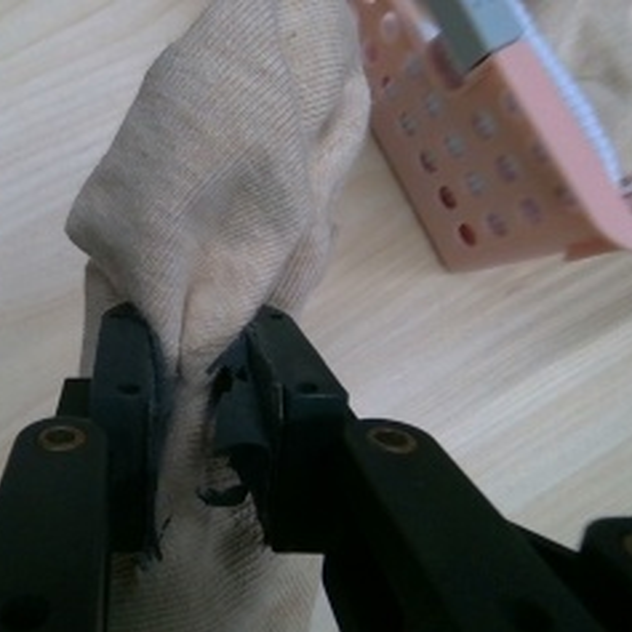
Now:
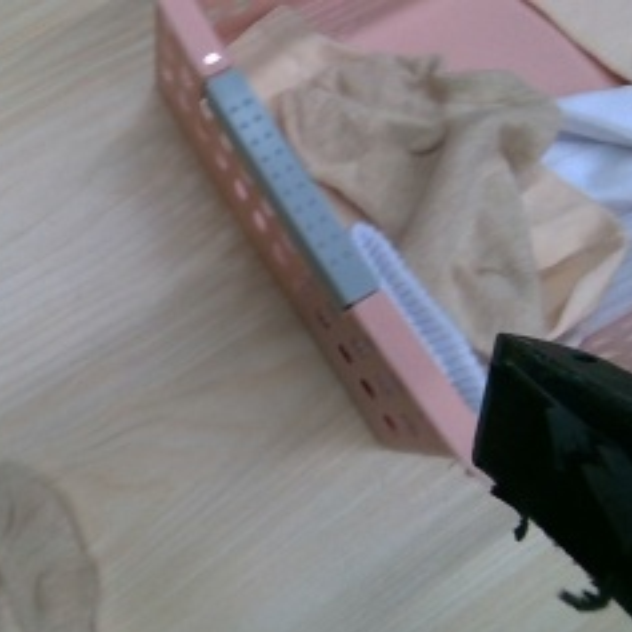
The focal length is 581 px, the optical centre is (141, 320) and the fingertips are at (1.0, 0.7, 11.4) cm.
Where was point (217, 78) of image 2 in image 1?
out of view
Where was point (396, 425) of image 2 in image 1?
[475, 233]
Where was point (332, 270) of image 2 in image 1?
[475, 14]
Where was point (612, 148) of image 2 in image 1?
out of view
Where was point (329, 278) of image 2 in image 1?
[470, 22]
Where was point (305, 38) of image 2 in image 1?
out of view
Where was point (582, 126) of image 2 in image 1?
out of view
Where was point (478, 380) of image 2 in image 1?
[610, 163]
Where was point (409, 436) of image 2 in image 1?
[491, 242]
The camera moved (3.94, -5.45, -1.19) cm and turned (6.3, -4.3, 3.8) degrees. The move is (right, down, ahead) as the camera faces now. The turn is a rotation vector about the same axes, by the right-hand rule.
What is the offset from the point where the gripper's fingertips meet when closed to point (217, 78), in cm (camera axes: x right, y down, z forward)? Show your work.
Same point in image 1: out of view, so can't triangulate
Depth by eye ≈ 17.2 cm
Right of the camera = (x - centre x) · depth / focal length = (217 - 141) · 17.2 / 581 = 2.2 cm
Down from the camera = (y - centre y) · depth / focal length = (78 - 320) · 17.2 / 581 = -7.2 cm
From the fingertips = (right, down, depth) - fingertips = (2.2, -7.2, 17.2) - (1.0, 0.7, 11.4) = (1.2, -7.9, 5.8) cm
Between the fingers? no
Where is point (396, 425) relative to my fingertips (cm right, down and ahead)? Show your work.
Same point in image 1: (475, 233)
Lens distortion: small
Without the rotation = (475, 233) rotated by (-6.3, 4.3, -3.8) degrees = (526, 271)
Shift in y = 271 - 425 = -154 px
Pixels from centre = 271 - 320 = -49 px
Depth = (focal length · move down - pixels from centre · move ahead) / shift = (581 · (-5.45) - (-49) · (-1.19)) / (-154) = (-3166.45 - 58.31) / (-154) = -3224.76 / (-154) = 20.9 cm
Right of the camera = (x - centre x) · depth / focal length = (396 - 141) · 20.9 / 581 = 9.2 cm
Down from the camera = (y - centre y) · depth / focal length = (425 - 320) · 20.9 / 581 = 3.8 cm
From the fingertips = (right, down, depth) - fingertips = (9.2, 3.8, 20.9) - (1.0, 0.7, 11.4) = (8.2, 3.1, 9.5) cm
Between the fingers? no
